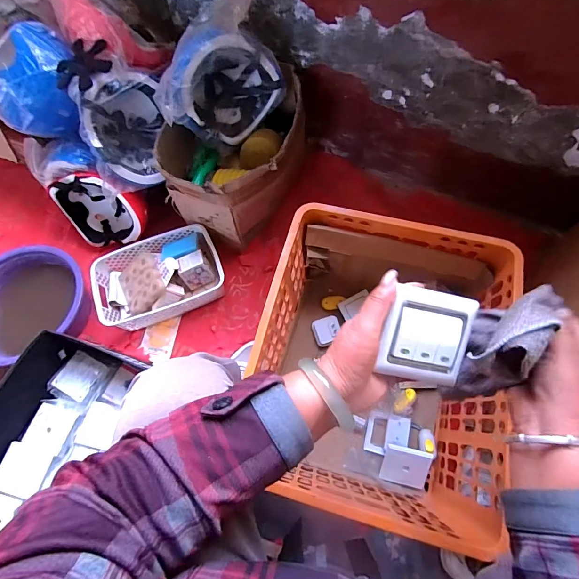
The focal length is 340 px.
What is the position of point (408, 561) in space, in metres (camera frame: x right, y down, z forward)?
(0.233, 0.532, 0.672)

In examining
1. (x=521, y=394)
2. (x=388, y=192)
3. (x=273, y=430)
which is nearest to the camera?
(x=273, y=430)

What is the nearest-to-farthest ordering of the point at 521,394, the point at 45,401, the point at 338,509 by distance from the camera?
the point at 521,394
the point at 338,509
the point at 45,401

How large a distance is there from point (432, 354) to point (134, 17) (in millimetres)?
1044

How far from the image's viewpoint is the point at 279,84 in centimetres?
76.6

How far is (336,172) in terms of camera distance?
102.1 centimetres

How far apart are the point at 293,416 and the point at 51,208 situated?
1.174m

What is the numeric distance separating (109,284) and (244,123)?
522 mm

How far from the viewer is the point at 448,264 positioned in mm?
703

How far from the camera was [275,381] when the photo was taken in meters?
0.296

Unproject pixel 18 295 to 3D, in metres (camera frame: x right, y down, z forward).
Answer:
(-0.723, 0.017, 0.926)

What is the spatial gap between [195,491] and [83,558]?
0.074 meters

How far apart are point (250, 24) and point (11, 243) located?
90.9 centimetres

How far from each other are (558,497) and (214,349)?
0.714 meters

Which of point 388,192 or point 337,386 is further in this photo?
point 388,192

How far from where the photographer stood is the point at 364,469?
2.344 feet

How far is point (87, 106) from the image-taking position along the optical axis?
2.279 ft

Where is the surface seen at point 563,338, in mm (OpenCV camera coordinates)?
(246, 44, 303)

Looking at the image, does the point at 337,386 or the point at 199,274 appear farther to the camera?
the point at 199,274

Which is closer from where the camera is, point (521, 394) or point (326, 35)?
point (521, 394)

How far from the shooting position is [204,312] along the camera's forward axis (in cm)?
88.9

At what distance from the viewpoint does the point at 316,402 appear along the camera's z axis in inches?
11.31

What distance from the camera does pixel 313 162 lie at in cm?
102.1
